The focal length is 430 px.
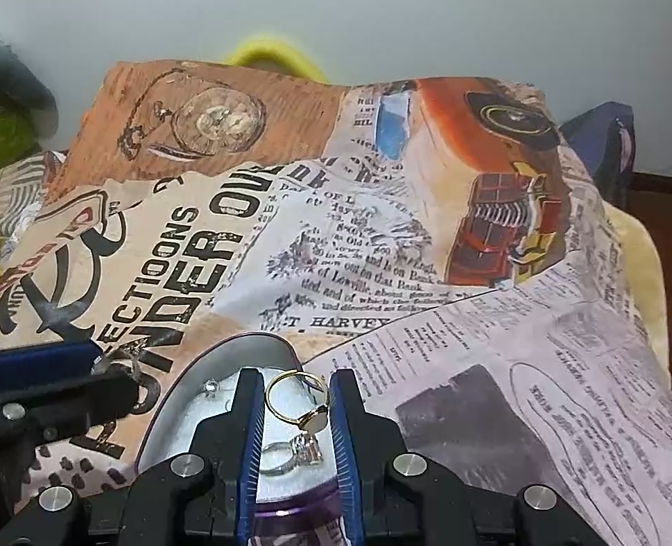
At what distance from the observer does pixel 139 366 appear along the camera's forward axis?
0.236m

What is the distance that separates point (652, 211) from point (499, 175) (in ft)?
4.516

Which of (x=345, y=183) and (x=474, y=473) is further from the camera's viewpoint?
(x=345, y=183)

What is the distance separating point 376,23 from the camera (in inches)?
46.46

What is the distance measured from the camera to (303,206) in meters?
0.340

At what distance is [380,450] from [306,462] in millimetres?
91

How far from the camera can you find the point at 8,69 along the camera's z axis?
1117 mm

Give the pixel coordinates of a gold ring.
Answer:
[297, 396]

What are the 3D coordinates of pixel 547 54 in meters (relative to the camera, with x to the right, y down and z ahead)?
(0.724, -0.720, 1.168)

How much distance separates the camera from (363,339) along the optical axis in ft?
0.830

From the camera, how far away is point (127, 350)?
9.50 inches

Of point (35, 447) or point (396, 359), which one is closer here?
point (35, 447)

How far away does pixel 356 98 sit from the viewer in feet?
2.307

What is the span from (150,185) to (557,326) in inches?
17.63

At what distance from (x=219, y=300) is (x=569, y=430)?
22.0 centimetres

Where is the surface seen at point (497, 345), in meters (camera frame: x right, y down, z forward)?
(0.095, 0.041, 0.235)

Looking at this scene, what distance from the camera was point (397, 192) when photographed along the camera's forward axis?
400mm

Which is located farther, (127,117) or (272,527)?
(127,117)
